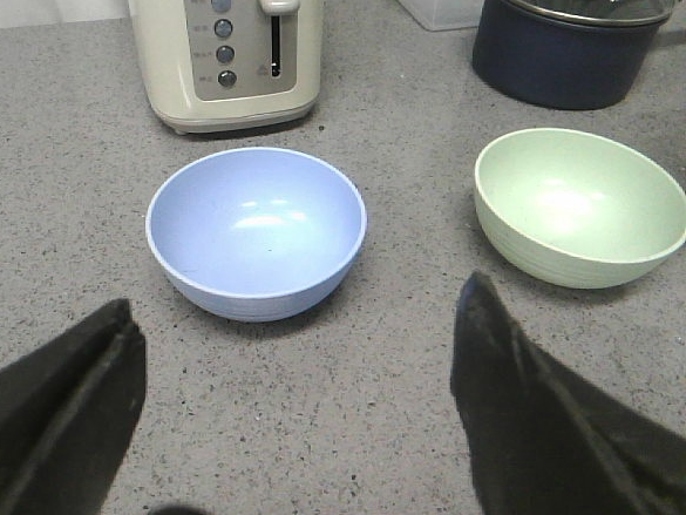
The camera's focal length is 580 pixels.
[request] how far left right up down to get on the white appliance
[a] left: 2.2 inches, up: 2.0 inches [b] right: 2.2 inches, down: 2.0 inches [c] right: 2.2 inches, up: 2.0 inches [d] left: 2.2 inches, down: 2.0 inches
[reply] a
[request] Along the gripper's forward direction, how far do the fingertips have left to the white appliance?
[a] 8.2 inches [b] 13.9 inches
[reply] b
